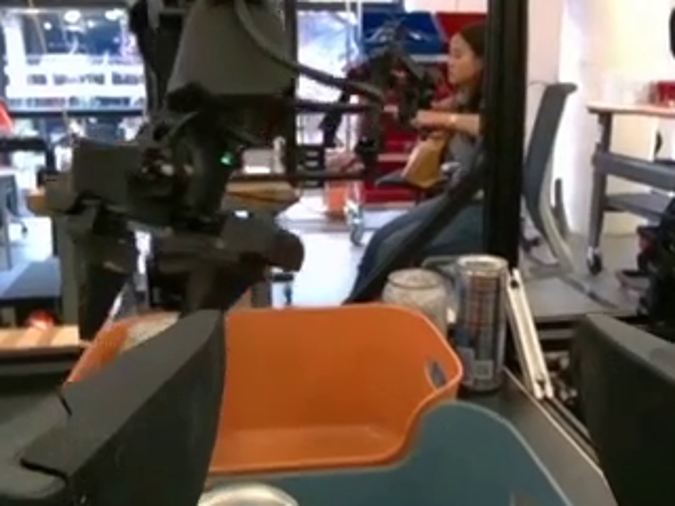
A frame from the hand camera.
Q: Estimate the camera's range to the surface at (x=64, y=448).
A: 6.4 cm
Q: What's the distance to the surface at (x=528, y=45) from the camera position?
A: 75.9 cm
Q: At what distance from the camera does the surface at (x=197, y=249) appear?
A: 44.7 cm
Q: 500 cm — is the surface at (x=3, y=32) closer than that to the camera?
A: yep
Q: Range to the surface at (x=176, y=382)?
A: 8.3 cm
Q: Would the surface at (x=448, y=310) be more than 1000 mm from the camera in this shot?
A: nope
